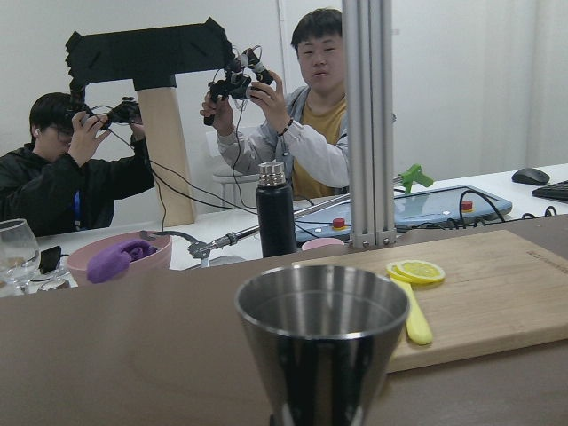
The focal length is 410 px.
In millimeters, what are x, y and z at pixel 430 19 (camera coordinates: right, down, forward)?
(867, -1158, 2441)

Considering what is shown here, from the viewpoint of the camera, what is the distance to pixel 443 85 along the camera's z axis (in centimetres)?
256.3

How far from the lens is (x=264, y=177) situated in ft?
2.534

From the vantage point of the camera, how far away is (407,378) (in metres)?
0.366

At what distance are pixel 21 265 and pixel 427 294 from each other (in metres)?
0.633

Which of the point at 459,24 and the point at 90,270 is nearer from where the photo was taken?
the point at 90,270

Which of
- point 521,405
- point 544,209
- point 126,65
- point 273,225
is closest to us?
point 521,405

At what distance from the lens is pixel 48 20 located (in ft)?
7.038

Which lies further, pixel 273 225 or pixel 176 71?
pixel 176 71

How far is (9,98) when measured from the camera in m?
2.222

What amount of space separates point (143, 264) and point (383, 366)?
2.011 ft

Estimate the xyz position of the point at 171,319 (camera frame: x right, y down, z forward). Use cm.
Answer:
(-14.0, 12.8, 51.1)

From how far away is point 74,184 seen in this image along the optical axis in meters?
1.202

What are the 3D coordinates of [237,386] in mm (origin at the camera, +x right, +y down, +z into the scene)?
(-43, 158, 380)

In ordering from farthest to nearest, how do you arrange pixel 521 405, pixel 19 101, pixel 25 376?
pixel 19 101 > pixel 25 376 > pixel 521 405

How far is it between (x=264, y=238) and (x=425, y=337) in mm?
451

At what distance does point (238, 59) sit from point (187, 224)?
499 millimetres

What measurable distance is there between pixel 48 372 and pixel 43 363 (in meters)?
0.021

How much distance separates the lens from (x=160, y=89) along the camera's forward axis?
1124 millimetres

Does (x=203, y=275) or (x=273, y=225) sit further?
(x=273, y=225)

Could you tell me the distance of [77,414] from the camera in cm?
36.9

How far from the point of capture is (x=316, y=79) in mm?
1311

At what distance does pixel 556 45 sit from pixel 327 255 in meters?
2.186
